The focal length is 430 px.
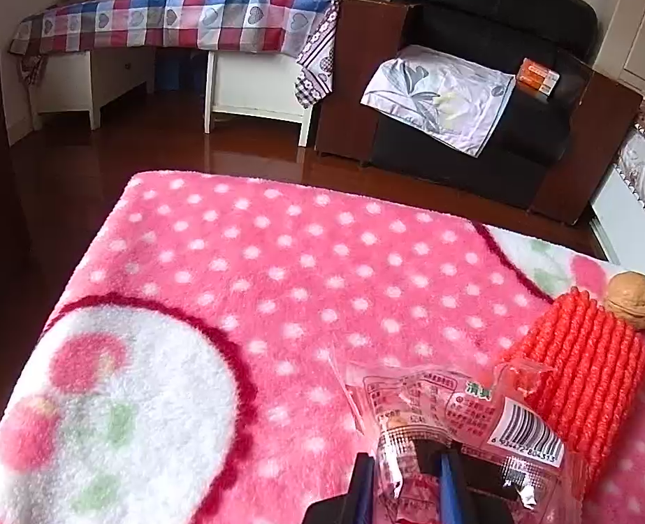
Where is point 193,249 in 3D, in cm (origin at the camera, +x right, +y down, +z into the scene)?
(-6.4, -0.8, 20.8)

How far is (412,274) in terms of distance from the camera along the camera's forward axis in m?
0.213

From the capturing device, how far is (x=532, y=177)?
1.221m

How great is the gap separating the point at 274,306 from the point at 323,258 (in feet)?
0.128

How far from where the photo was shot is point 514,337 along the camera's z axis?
0.192 meters

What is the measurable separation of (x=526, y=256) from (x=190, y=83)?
1.933m

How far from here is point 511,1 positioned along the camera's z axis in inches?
52.87

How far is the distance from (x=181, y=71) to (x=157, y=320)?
1.942 meters

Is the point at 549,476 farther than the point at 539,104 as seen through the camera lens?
No

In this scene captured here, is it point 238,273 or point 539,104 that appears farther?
point 539,104

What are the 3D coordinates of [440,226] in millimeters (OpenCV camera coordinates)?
(65, -21, 236)

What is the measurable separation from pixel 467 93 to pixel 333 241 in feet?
3.571

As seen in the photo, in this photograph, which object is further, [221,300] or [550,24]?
[550,24]

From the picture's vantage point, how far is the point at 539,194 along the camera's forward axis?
1252 millimetres

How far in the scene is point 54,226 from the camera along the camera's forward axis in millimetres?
1046

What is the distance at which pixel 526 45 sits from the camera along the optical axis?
1.350 m

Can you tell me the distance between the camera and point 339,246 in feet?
0.720

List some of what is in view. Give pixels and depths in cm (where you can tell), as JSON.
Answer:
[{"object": "pink dotted blanket", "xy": [243, 304], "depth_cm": 18.7}, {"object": "clear plastic wrapper", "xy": [461, 435]}, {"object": "red ribbed foam sleeve", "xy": [581, 374], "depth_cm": 15.3}]
